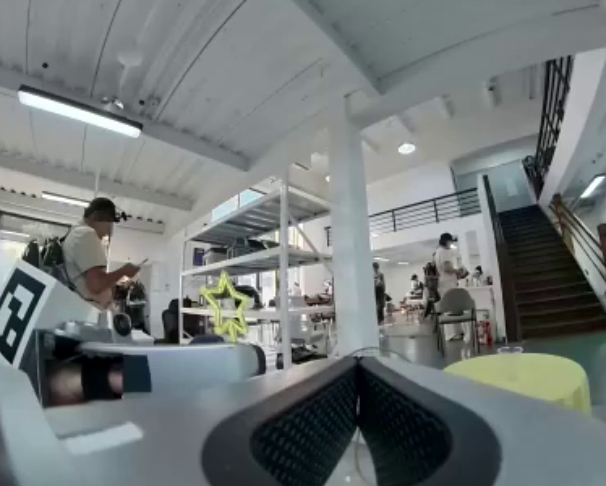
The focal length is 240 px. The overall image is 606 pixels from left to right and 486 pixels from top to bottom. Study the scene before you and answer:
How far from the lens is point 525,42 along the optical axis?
37.30 inches

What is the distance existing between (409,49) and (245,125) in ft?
5.699

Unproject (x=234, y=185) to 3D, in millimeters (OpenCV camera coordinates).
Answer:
(-960, -780, 3391)

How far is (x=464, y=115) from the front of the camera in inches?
240.61

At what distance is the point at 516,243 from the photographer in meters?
3.811

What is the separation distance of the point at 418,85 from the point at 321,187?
734.4 centimetres

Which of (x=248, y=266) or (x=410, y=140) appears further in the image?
(x=410, y=140)

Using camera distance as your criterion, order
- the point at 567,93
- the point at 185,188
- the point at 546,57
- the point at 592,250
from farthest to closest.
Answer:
1. the point at 185,188
2. the point at 592,250
3. the point at 567,93
4. the point at 546,57

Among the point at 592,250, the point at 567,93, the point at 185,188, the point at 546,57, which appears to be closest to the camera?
the point at 546,57

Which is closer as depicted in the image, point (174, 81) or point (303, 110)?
point (174, 81)

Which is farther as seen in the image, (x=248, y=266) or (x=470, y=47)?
(x=248, y=266)

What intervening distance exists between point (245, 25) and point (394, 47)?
1.084 m

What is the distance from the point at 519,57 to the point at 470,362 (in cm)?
205.9

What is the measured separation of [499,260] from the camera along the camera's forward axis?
2398 millimetres

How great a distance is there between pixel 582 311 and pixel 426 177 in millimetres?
6241

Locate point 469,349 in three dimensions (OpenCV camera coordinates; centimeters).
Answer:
(193.4, 132.2, 237.3)

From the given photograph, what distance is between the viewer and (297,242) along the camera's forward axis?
942.4cm

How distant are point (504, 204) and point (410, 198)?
3.169 metres

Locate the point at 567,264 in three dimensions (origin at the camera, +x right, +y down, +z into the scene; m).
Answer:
(4.108, 0.386, 2.460)

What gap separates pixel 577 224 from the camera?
7.560ft

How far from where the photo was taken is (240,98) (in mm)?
2086

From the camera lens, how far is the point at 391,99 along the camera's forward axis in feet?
5.687

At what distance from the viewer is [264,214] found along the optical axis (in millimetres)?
2143
